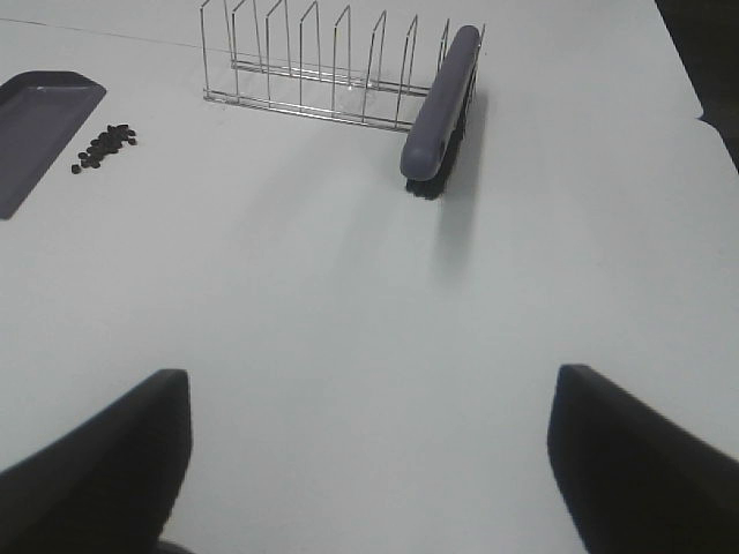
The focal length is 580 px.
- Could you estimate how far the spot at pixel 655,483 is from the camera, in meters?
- 0.082m
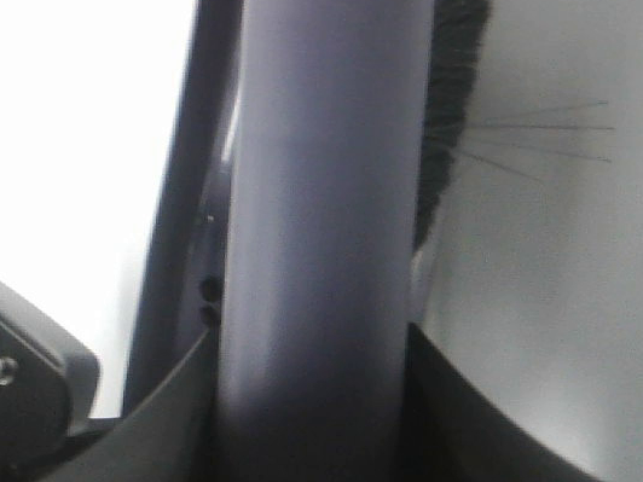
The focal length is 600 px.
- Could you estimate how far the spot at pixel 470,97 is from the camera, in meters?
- 0.156m
